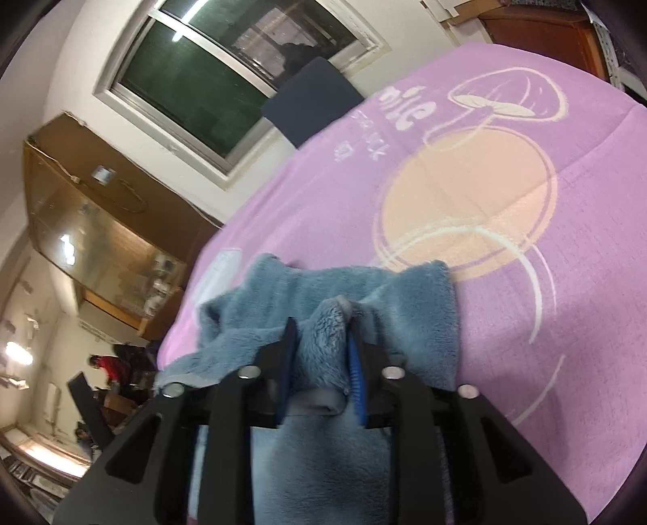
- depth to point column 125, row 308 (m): 1.609
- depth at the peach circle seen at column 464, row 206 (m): 0.151
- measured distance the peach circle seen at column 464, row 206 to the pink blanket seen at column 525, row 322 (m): 0.093
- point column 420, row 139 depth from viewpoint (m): 0.223
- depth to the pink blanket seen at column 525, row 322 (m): 0.090
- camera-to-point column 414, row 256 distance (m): 0.164
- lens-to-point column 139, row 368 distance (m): 2.608
